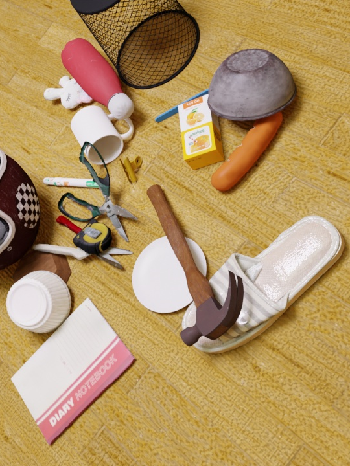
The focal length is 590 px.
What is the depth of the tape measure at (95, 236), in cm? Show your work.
Edge pixels: (80, 248), (109, 228)
Physical size across the line of sight ≈ 6.4 cm
Size in the image = √((109 - 80)² + (248 - 228)²) = 35 px
Distance from the camera = focal length · physical size / size in the image = 590 · 6.4 / 35 = 107.9 cm
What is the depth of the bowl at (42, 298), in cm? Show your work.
Edge pixels: (5, 302), (71, 302)
Physical size across the line of sight ≈ 11.7 cm
Size in the image = 71 - 5 = 66 px
Distance from the camera = focal length · physical size / size in the image = 590 · 11.7 / 66 = 104.6 cm
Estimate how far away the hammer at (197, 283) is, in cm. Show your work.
Edge pixels: (156, 184), (194, 343)
Physical size across the line of sight ≈ 26.0 cm
Size in the image = √((194 - 156)² + (343 - 184)²) = 163 px
Distance from the camera = focal length · physical size / size in the image = 590 · 26.0 / 163 = 94.1 cm
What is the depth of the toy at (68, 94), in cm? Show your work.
Edge pixels: (63, 75), (89, 103)
Physical size across the line of sight ≈ 8.0 cm
Size in the image = √((89 - 63)² + (103 - 75)²) = 38 px
Distance from the camera = focal length · physical size / size in the image = 590 · 8.0 / 38 = 124.2 cm
